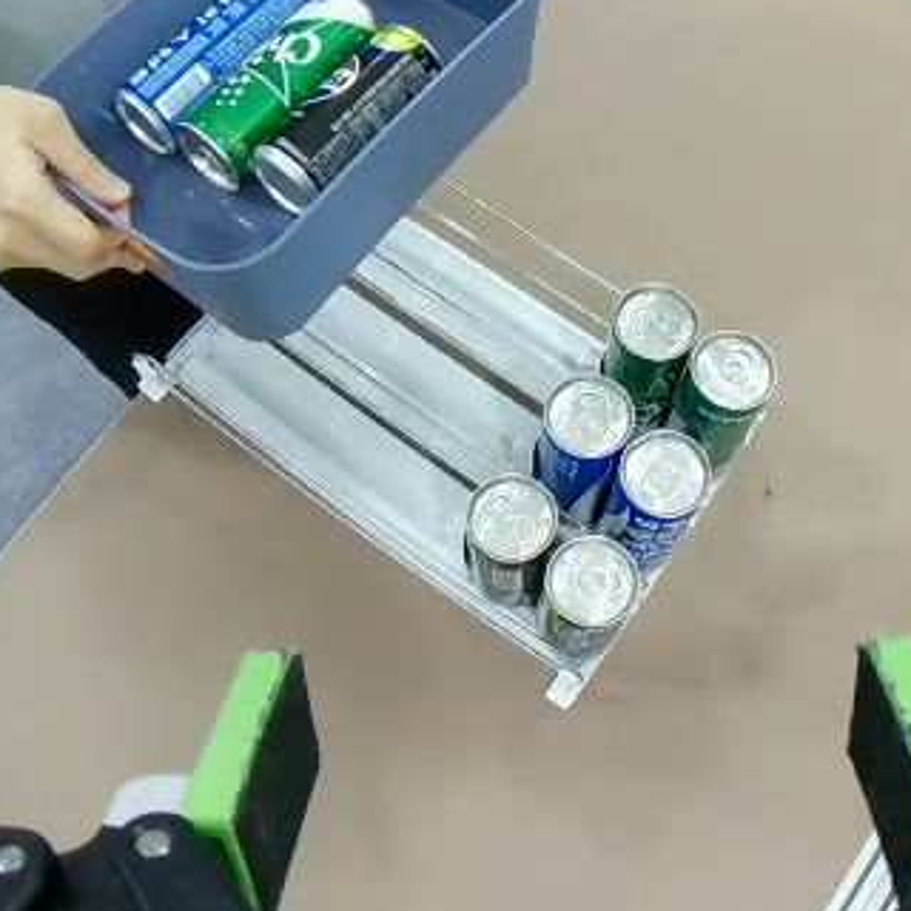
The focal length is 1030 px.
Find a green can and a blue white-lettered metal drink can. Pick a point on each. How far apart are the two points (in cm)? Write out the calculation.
Green can: pixel (331, 29), depth ≈ 55.9 cm
Blue white-lettered metal drink can: pixel (659, 485), depth ≈ 56.3 cm
Gap across the image ≈ 31.9 cm
Depth gap = 56.3 - 55.9 = 0.4 cm
Total distance = sqrt(gap across the image^2 + depth gap^2) = sqrt(31.9^2 + 0.4^2) = 31.9 cm
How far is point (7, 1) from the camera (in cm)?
55.1
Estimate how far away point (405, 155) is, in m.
0.54
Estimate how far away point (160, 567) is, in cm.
65.0
